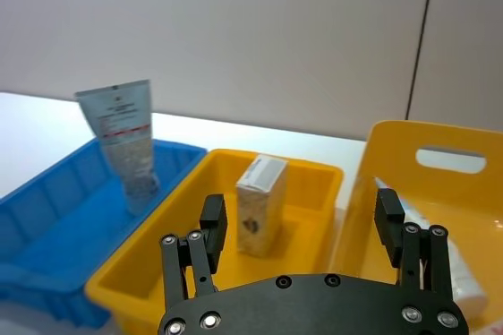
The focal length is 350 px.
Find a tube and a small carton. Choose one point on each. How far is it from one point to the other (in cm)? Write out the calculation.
Tube: pixel (116, 109), depth ≈ 36.1 cm
Small carton: pixel (261, 187), depth ≈ 34.6 cm
Offset across the image ≈ 17.0 cm
Depth offset = 36.1 - 34.6 = 1.5 cm
Straight-line distance = √(offset across the image² + depth offset²) = √(17.0² + 1.5²) = 17.1 cm
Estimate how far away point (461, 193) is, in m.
0.438
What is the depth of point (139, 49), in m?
0.648
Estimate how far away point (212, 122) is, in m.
0.673
